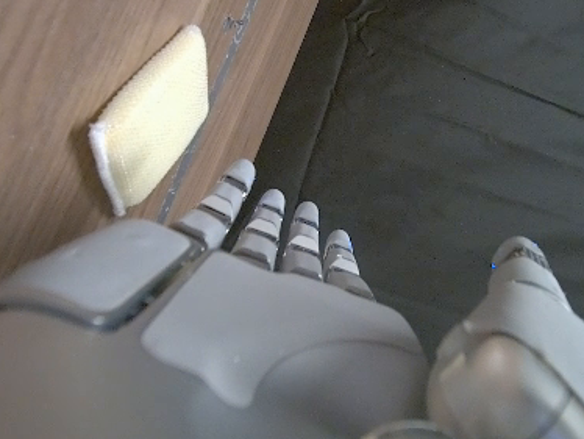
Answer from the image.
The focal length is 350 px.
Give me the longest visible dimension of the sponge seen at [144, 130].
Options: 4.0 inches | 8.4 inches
4.0 inches
